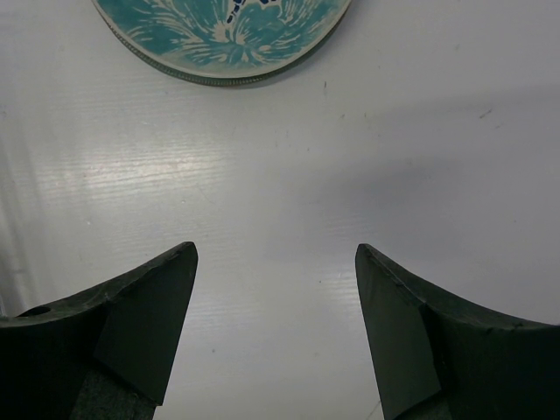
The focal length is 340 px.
depth from camera for the spot at (115, 185)
Round it.
Approx. 0.30 m.
So how far away from us is the spot at (38, 255) in this picture? Round it.
Approx. 0.31 m.
Where along the depth axis is the spot at (358, 115), counting from the camera? Round it.
Approx. 0.30 m.
I want to know how far the spot at (203, 183) is from the camera. Round it.
Approx. 0.30 m.
What depth would a depth sensor at the camera report for the spot at (25, 180)? Round it.
Approx. 0.30 m.
What is the distance between the camera and the spot at (518, 292)? Round it.
Approx. 0.33 m.
Tell me the distance from the viewpoint to the spot at (504, 253). Round it.
Approx. 0.33 m.
